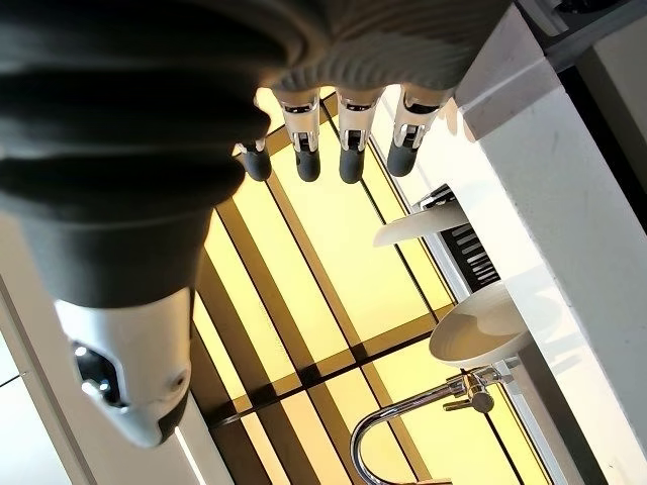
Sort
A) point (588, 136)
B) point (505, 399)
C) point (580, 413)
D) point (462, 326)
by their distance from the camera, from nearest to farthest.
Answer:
point (588, 136), point (580, 413), point (462, 326), point (505, 399)

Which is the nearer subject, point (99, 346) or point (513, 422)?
point (99, 346)

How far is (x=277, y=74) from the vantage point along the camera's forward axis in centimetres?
6.3

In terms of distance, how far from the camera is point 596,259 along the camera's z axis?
12.3 centimetres

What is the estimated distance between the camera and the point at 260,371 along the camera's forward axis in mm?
887

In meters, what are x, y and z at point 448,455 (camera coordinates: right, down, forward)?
(0.332, 0.468, 0.766)

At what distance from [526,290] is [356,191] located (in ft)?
1.990

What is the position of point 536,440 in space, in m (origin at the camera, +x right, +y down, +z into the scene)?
(0.446, 0.357, 0.631)

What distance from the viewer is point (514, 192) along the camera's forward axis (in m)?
0.130

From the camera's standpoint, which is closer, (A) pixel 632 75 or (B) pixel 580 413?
(A) pixel 632 75

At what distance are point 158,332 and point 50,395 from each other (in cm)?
74.3

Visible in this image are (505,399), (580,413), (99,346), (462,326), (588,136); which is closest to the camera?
(99,346)

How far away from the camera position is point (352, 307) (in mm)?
791

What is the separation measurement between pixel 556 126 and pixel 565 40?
3.41 inches

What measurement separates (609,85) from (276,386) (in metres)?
0.879

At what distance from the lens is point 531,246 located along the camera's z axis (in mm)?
133

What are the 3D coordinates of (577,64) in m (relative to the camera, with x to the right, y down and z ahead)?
(0.128, -0.092, 0.153)

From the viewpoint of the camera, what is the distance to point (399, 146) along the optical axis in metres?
0.129

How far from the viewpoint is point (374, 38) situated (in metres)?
0.068

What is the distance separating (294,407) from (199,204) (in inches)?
35.75

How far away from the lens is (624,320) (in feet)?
0.404

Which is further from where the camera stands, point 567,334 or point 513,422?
point 513,422

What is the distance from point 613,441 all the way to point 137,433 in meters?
0.215
